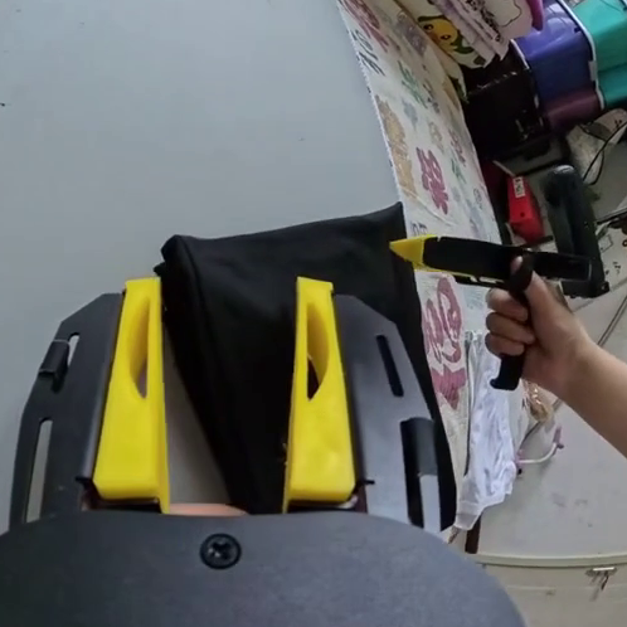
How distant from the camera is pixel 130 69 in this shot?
23.6 cm

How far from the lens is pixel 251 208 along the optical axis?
0.332 metres

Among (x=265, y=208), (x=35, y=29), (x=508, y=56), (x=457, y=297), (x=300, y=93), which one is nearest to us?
(x=35, y=29)

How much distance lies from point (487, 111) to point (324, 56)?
6.712 ft

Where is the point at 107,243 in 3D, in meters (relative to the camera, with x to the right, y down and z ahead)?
(-0.142, -0.047, 0.214)

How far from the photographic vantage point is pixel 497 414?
3.090 ft

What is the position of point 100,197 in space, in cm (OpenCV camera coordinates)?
(-15.0, -8.3, 21.1)

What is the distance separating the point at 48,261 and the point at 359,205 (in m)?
0.421

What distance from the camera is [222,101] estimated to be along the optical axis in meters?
0.320

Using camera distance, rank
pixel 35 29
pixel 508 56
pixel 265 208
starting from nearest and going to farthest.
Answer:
pixel 35 29 → pixel 265 208 → pixel 508 56

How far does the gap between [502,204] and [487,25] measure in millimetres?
1431

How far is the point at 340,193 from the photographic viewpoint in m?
0.472

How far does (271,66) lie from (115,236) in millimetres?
343

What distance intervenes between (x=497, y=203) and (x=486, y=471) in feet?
7.197

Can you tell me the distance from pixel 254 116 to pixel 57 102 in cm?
22.3

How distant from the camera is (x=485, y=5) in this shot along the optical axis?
1103mm

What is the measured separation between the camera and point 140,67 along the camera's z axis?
244 mm

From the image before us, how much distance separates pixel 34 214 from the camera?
0.567ft

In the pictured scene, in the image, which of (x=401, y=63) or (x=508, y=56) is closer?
(x=401, y=63)

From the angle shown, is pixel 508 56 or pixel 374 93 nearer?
pixel 374 93

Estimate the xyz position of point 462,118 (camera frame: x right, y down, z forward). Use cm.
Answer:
(85.4, -99.6, 167.2)

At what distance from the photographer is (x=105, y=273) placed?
211 mm

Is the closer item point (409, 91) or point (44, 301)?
point (44, 301)
